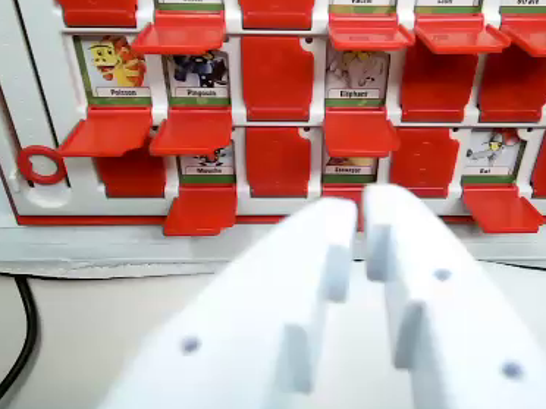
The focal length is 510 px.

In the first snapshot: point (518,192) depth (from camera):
9.1 in
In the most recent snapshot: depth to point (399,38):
6.6 in
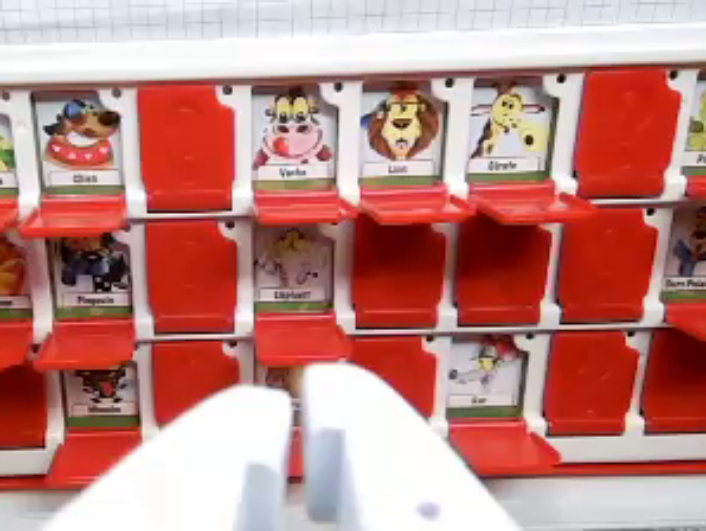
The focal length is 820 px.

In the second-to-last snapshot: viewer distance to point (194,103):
8.4 in
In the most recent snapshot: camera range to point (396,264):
10.3 in
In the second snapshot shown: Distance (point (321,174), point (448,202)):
1.5 in
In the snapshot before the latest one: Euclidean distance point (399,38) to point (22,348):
8.7 in
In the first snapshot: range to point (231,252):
9.8 in
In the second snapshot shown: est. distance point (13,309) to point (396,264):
4.8 in
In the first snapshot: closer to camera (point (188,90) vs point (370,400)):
point (188,90)
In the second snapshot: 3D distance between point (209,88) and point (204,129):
0.4 in
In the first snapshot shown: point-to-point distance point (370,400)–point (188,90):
6.6 in
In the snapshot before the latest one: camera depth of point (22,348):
10.0 in
